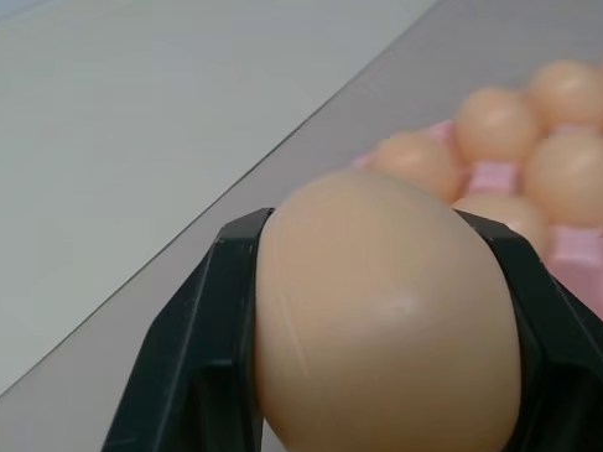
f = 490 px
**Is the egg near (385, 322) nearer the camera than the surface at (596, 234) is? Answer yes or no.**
yes

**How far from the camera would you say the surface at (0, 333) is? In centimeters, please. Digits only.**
21.2

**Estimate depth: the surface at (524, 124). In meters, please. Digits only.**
0.221

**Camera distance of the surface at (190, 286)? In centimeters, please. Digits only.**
7.0

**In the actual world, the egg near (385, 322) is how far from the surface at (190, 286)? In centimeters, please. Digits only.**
2.8

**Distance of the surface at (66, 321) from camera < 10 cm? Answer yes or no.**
no

